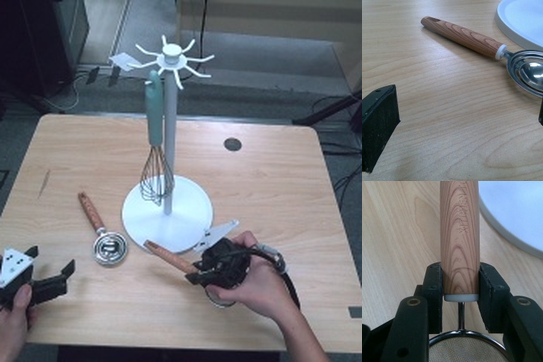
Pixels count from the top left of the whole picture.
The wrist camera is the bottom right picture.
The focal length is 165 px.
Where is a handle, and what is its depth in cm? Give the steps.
Location: (460, 237)
Endpoints: (440, 237), (479, 237)
Apparent span = 479 - 440 = 39 px
True span ≈ 2.3 cm
Distance = focal length * true span / apparent span = 165 * 2.3 / 39 = 9.7 cm
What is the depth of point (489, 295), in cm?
7.8
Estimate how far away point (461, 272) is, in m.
0.093
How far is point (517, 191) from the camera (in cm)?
15.6
